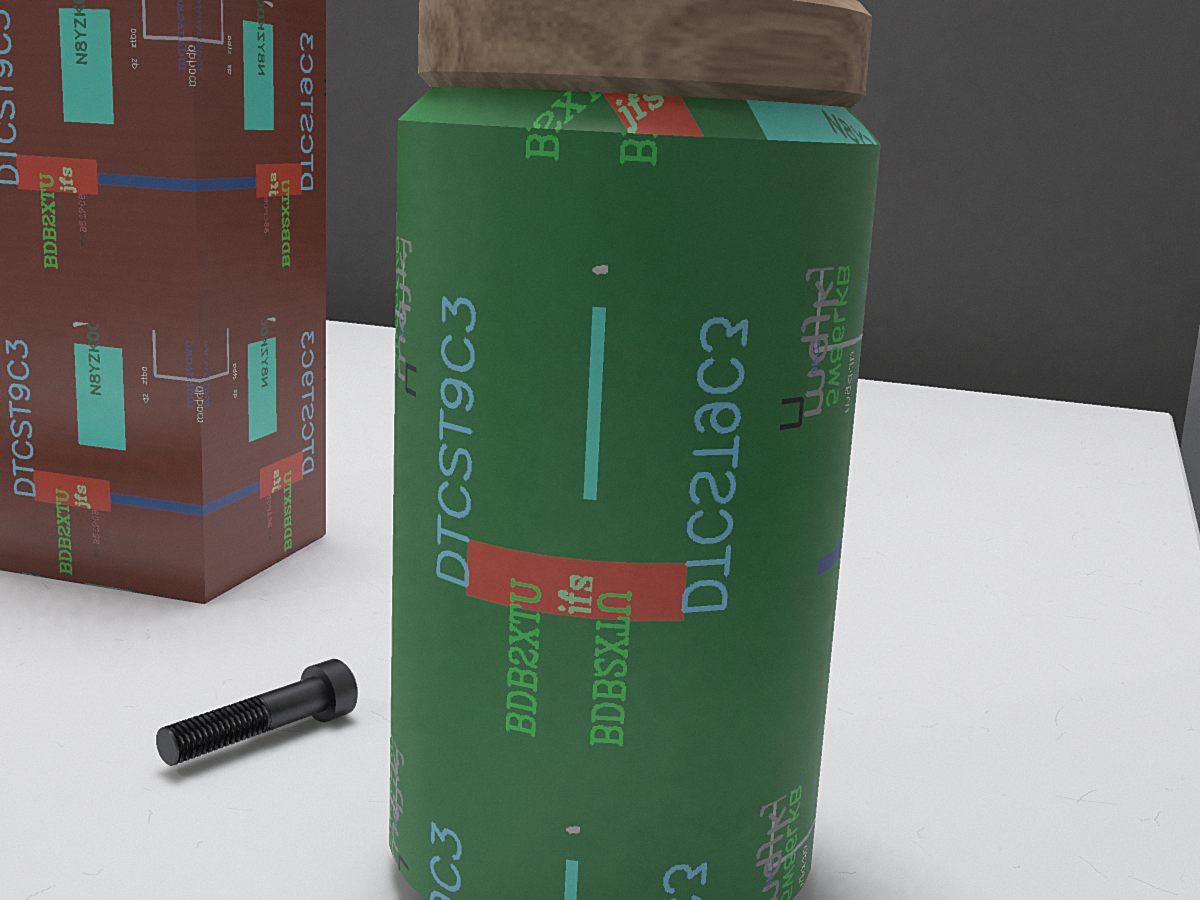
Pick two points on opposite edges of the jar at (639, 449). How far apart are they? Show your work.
True span ~ 7.0 cm
Edge pixels: (394, 446), (850, 452)
Apparent span = sqrt((850 - 394)**2 + (452 - 446)**2) = 456 px
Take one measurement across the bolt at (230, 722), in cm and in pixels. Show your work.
True span ~ 4.3 cm
Edge pixels: (157, 747), (356, 681)
Apparent span = sqrt((356 - 157)**2 + (747 - 681)**2) = 210 px
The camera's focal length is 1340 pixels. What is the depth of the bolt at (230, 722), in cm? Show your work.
Distance = focal length * true span / apparent span = 1340 * 4.3 / 210 = 27.4 cm
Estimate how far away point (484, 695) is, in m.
0.20
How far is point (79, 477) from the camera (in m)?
0.35
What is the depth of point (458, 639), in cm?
19.8
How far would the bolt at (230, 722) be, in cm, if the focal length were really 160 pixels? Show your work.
Distance = focal length * true span / apparent span = 160 * 4.3 / 210 = 3.3 cm
